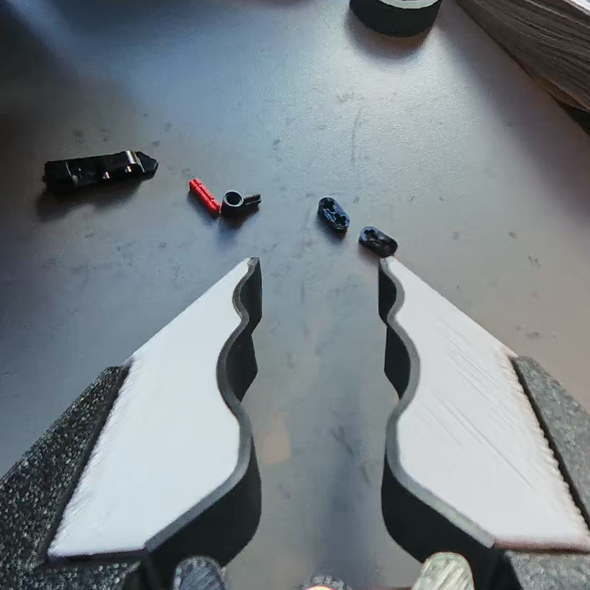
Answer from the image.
> What's nearer the camera in this picture, point (585, 80) or the grey table located at (554, 328)?
The grey table located at (554, 328).
> What's nearer the camera in this picture, point (93, 51) or point (537, 501)?
Point (537, 501).
> What's nearer the camera in this picture, point (73, 7) or point (344, 418)?
Point (344, 418).
> What's nearer the camera in this picture, point (263, 298) or point (236, 573)?
Point (236, 573).
